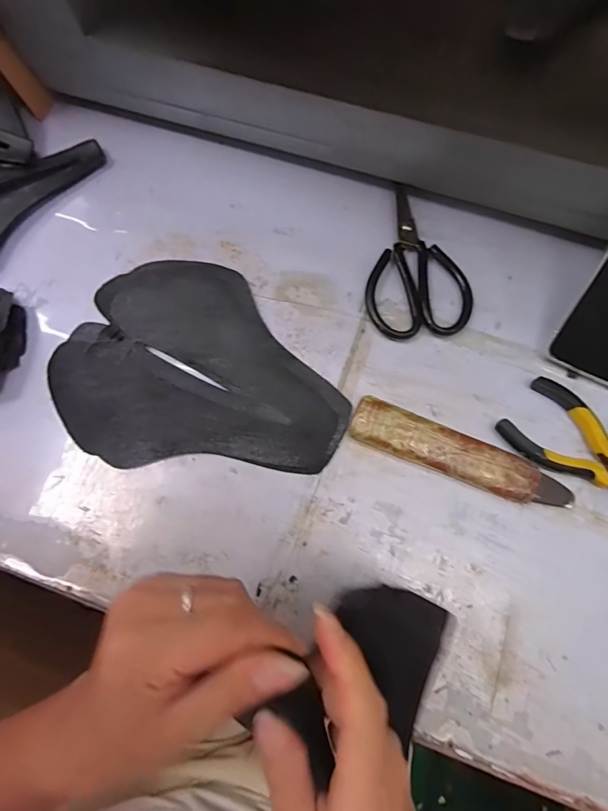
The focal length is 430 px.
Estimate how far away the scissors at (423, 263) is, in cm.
42.4
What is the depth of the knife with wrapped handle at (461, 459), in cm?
37.0
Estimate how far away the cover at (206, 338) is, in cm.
39.9
